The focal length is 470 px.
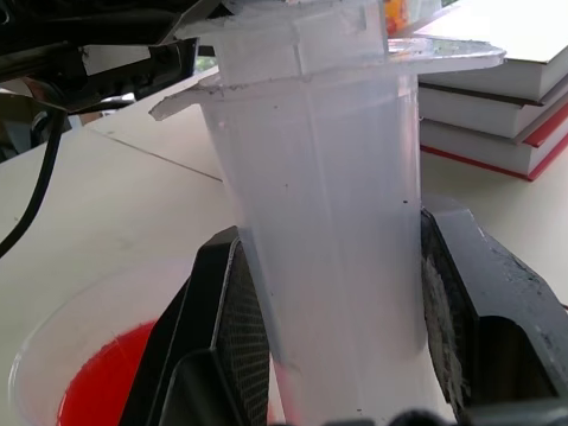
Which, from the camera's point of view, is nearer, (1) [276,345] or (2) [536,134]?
(1) [276,345]

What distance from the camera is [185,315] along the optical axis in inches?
2.72

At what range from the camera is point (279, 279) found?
0.279ft

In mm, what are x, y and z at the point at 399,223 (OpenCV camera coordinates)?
(20, 2, 80)

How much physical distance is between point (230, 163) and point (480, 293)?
0.04 m

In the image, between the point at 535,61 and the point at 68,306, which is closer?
the point at 68,306

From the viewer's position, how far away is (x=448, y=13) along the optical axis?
532 millimetres

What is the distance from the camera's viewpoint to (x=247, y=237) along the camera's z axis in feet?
0.28

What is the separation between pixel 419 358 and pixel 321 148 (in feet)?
0.15

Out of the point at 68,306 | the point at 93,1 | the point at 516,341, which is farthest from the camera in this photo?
the point at 68,306

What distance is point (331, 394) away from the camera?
0.307 feet

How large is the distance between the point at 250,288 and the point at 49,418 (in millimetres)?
179

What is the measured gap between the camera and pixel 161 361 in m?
0.06

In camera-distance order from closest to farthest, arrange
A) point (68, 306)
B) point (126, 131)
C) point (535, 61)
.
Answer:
point (68, 306), point (535, 61), point (126, 131)

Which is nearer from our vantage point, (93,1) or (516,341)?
(516,341)

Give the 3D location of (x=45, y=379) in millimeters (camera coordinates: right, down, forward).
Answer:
(-110, 77, 218)

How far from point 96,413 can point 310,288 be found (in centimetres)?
18.8

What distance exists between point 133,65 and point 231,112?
61mm

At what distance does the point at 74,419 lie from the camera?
0.724 ft

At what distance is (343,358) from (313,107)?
0.159ft

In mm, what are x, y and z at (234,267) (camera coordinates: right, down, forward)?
(-8, 9, 79)

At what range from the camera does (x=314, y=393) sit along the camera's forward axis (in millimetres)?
95

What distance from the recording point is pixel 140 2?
78 millimetres
